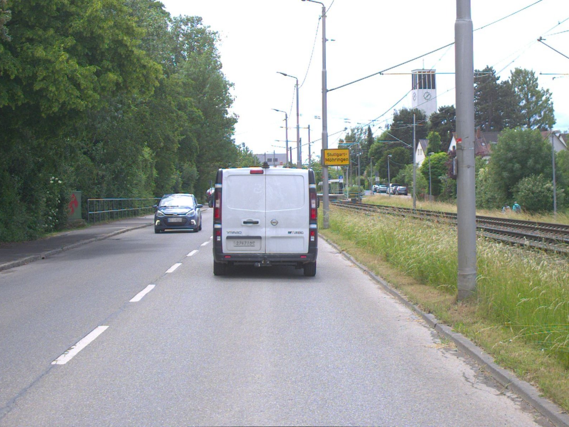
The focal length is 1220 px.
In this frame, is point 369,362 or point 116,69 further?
point 116,69

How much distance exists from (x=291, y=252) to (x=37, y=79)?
12122mm

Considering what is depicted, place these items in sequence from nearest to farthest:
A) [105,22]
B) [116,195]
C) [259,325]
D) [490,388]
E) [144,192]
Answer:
[490,388] < [259,325] < [105,22] < [116,195] < [144,192]

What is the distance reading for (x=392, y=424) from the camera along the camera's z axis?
27.1 ft

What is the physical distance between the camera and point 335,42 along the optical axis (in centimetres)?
4652

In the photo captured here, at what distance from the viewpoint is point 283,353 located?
458 inches

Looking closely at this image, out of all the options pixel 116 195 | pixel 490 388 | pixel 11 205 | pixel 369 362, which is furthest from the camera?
pixel 116 195

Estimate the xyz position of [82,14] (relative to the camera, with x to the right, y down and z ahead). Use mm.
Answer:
(-5417, -5308, 32619)

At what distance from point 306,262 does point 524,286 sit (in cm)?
777

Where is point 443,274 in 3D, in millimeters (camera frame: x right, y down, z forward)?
(2374, 901, 18243)

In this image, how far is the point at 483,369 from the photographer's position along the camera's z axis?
35.9 ft

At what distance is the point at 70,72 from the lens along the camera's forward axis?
30.1 meters

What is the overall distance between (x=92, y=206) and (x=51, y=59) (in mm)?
25176

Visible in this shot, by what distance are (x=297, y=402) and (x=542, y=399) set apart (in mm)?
1824

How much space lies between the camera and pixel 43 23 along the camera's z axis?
31513 millimetres

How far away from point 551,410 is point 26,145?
97.8ft

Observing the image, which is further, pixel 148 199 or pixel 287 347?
pixel 148 199

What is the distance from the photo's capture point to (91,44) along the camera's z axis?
106 feet

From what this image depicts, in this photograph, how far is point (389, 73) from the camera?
153ft

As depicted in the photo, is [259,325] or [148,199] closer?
[259,325]

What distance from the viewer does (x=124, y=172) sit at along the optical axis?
68930 mm

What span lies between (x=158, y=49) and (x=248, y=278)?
745 inches

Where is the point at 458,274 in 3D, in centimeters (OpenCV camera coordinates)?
(237, 82, 1661)
